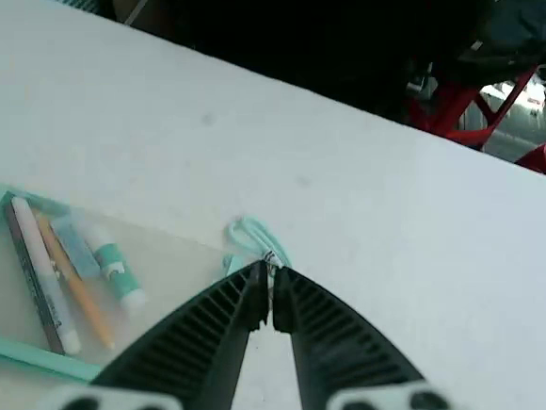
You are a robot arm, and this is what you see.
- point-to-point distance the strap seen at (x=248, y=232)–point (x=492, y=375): 0.254 m.
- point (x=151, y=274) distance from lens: 0.367 m.
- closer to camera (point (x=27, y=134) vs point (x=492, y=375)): Point (x=492, y=375).
